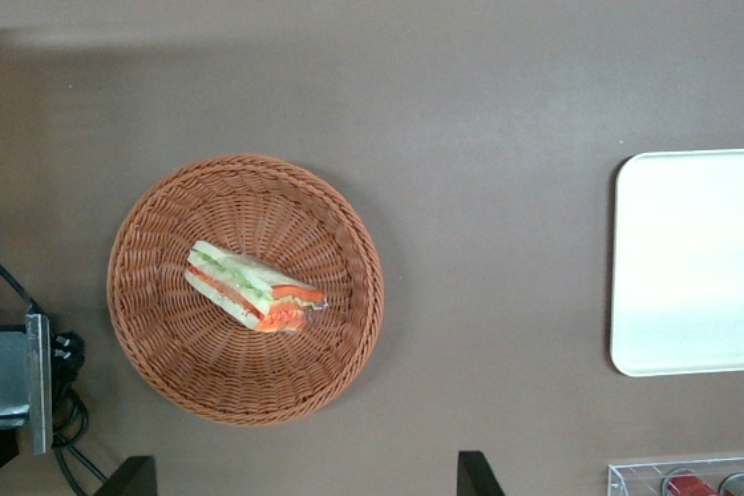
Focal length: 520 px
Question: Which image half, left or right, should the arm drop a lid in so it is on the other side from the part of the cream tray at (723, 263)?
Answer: left

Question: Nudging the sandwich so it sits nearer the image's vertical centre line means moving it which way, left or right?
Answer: right

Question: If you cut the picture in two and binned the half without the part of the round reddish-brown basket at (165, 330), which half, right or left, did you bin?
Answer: right

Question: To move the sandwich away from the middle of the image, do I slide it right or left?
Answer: left

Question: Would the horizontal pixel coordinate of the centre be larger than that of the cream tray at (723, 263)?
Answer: no

